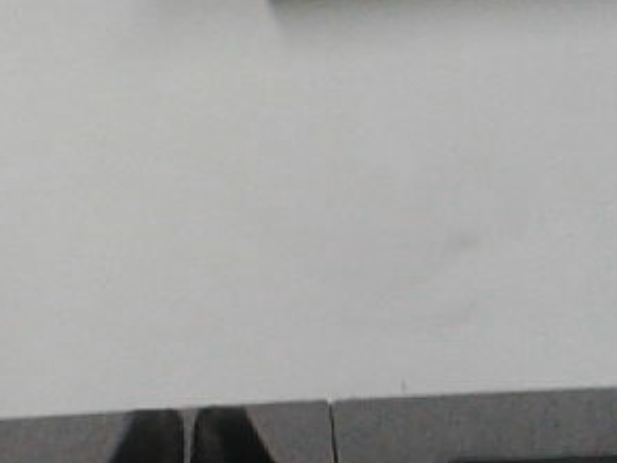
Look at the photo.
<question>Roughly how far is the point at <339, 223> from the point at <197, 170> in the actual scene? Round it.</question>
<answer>10 centimetres</answer>
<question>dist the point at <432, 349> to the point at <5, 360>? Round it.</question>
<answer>28 centimetres</answer>
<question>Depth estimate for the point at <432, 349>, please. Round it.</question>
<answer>69 centimetres</answer>
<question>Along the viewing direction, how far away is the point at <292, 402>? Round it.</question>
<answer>70 centimetres</answer>
